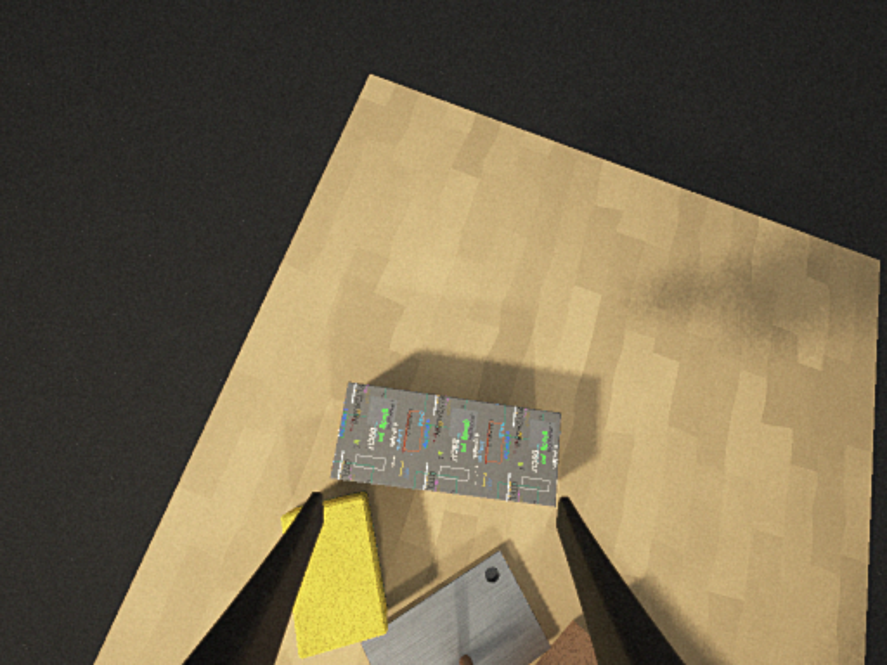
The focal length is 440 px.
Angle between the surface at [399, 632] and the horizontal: 0°
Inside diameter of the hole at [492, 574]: 1 cm
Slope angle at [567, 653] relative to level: 90°
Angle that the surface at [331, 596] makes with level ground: 0°
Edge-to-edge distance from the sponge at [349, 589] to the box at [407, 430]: 1 cm
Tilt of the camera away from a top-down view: 16°
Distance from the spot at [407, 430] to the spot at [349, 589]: 11 cm
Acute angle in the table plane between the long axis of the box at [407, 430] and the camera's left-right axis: 7°
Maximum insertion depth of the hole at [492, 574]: 1 cm
